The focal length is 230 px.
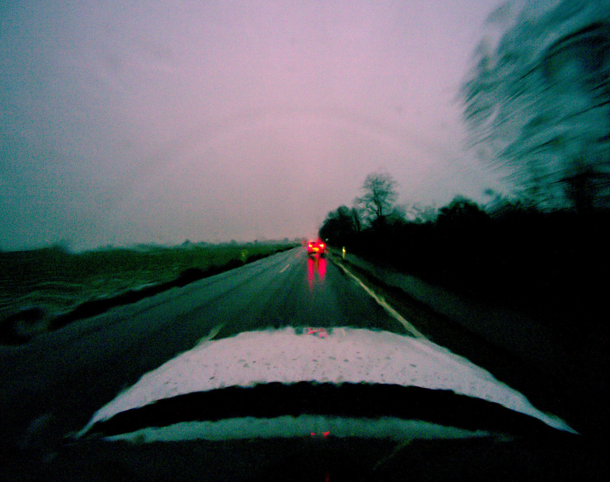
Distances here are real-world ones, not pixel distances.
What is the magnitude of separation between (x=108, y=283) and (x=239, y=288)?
1505 centimetres

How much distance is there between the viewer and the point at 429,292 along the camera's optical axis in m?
7.49

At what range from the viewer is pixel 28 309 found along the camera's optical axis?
10.0 m

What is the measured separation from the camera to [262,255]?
29374 mm

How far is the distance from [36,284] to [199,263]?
54.2 feet

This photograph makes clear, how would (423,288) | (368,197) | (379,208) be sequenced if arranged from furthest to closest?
1. (379,208)
2. (368,197)
3. (423,288)

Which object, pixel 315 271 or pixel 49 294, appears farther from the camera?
pixel 315 271

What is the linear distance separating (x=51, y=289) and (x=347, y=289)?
1940 centimetres

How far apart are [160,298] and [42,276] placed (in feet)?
88.0

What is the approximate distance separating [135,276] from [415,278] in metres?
22.4

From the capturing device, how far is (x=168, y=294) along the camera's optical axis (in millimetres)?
8227

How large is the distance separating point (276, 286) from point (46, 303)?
37.2ft

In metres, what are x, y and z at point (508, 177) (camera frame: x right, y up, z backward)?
(7.39, 2.26, -8.17)

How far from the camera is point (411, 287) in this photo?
8236mm

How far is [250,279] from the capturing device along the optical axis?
9.67m

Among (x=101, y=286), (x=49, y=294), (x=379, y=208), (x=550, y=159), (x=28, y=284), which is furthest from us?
(x=379, y=208)

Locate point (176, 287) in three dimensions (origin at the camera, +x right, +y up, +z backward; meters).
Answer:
(-5.25, -1.88, -9.76)

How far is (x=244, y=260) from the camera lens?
20.0 metres

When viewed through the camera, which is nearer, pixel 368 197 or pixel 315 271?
pixel 315 271

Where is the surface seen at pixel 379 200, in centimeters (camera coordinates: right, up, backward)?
(1229, 650, -3724)

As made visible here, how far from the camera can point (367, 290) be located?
7.20 meters

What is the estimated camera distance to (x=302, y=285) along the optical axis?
7754 mm

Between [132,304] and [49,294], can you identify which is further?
[49,294]
